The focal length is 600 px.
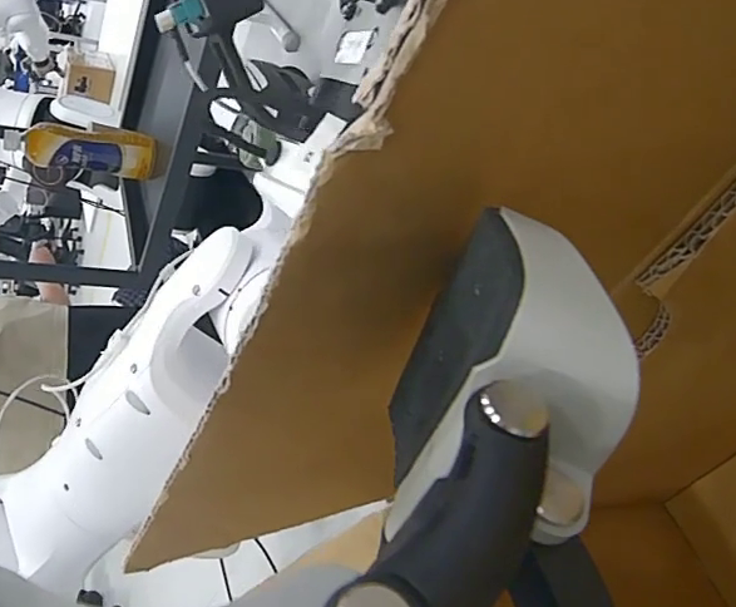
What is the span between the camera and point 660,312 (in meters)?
0.195

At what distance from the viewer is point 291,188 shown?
320 mm

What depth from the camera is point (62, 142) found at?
70.9 centimetres

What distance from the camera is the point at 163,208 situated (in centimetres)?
68.5

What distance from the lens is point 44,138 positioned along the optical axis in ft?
2.304

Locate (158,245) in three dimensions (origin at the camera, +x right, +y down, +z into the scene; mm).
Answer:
(-248, -55, 710)

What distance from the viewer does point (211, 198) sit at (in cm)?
141.1

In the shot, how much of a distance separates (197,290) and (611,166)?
241 mm

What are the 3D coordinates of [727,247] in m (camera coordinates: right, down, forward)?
(0.089, -0.014, 0.179)

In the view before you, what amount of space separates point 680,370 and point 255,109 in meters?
0.219

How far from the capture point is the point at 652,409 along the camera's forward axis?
0.242 m

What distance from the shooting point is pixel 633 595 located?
29.0 cm

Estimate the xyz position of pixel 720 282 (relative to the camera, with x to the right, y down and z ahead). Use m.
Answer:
(0.092, -0.006, 0.191)

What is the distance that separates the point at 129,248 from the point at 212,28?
551 millimetres

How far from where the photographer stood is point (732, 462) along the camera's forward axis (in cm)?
30.8
